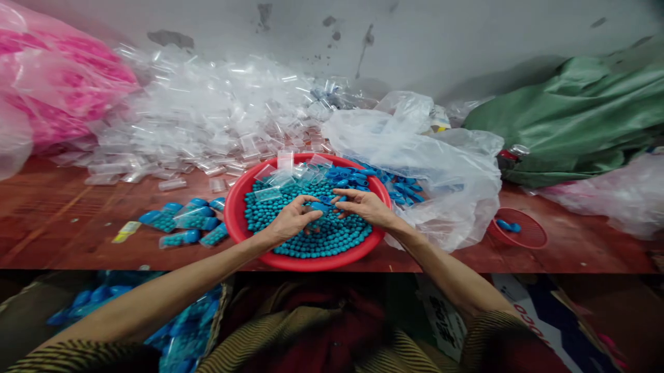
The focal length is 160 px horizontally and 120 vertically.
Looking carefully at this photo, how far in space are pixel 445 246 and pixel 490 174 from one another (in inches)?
8.70

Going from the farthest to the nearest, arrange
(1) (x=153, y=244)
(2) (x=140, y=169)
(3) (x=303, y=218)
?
(2) (x=140, y=169), (1) (x=153, y=244), (3) (x=303, y=218)

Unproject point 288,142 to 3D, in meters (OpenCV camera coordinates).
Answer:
(-0.138, -0.208, 0.579)

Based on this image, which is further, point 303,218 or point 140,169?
point 140,169

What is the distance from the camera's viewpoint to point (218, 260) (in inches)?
8.22

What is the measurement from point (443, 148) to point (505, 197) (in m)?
0.488

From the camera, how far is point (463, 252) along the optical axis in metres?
0.419

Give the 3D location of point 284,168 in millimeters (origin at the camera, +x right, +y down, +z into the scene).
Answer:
(-97, -57, 374)

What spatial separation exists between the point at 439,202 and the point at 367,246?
0.277 m

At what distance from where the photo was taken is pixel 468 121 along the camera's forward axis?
0.628 meters

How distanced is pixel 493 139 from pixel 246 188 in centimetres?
61.9

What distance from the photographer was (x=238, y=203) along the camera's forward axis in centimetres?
32.7

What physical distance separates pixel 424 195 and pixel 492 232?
0.217 m

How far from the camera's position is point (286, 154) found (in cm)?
38.3

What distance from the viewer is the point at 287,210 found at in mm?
268

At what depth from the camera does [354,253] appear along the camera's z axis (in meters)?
0.287

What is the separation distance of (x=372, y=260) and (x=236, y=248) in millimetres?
302

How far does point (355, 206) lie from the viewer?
27.3cm

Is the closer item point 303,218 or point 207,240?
point 303,218

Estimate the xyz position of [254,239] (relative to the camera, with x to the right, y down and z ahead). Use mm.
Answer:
(-103, 98, 230)

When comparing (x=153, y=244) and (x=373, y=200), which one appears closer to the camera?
(x=373, y=200)

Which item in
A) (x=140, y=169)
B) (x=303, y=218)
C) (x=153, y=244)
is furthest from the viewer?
(x=140, y=169)

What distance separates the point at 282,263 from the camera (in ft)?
0.849
